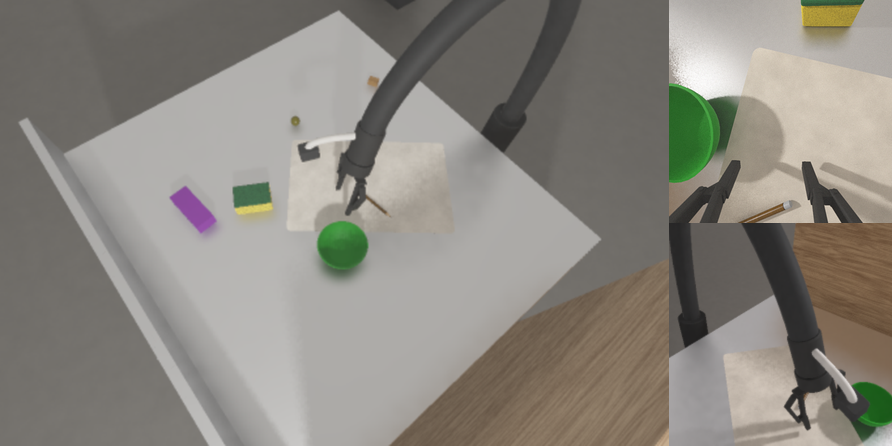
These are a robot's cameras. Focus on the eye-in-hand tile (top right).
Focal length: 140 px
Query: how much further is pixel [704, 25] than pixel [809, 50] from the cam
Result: 0.028 m
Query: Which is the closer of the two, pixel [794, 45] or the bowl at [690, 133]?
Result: pixel [794, 45]
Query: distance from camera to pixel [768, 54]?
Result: 0.180 m
